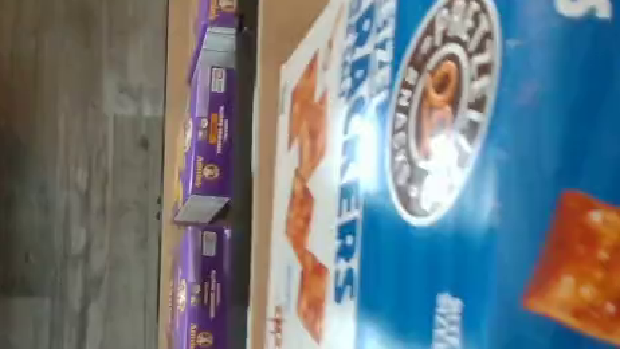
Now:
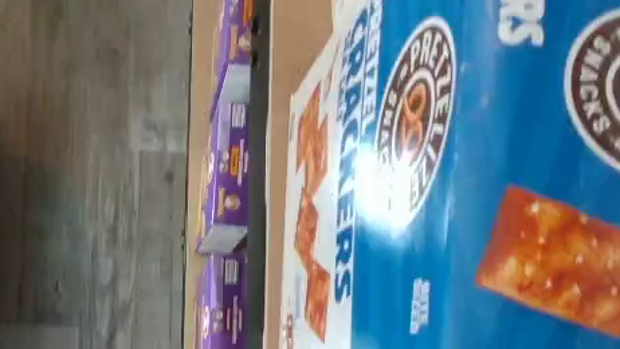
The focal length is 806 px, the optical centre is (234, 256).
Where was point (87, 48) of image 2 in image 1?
[58, 6]
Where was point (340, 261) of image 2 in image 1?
[341, 257]
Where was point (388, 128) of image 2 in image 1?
[405, 110]
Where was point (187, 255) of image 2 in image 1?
[163, 225]
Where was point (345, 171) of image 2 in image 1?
[349, 155]
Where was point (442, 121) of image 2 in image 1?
[479, 107]
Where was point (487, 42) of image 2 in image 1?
[541, 14]
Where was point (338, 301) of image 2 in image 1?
[339, 302]
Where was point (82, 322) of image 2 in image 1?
[53, 293]
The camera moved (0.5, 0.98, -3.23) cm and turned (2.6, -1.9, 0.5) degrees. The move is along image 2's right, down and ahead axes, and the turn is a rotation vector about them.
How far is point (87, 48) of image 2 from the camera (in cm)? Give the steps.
In image 1: (58, 6)
Lens distortion: small
Without the rotation = (58, 6) rotated by (-2.6, 1.9, -0.5) degrees = (86, 48)
Disparity in x = 86 - 87 = -1 px, too small to triangulate
Depth by eye: about 114.1 cm
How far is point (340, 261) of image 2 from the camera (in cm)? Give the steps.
In image 1: (341, 257)
Lens distortion: small
Without the rotation = (341, 257) rotated by (-2.6, 1.9, -0.5) degrees = (369, 293)
Disparity in y = 293 - 261 = 32 px
Pixels from centre = 293 - 256 = 37 px
Depth = (focal length * move down - pixels from centre * move ahead) / disparity = (806 * 0.98 - 37 * (-3.23)) / 32 = (789.88 - (-119.51)) / 32 = 909.39 / 32 = 28.4 cm
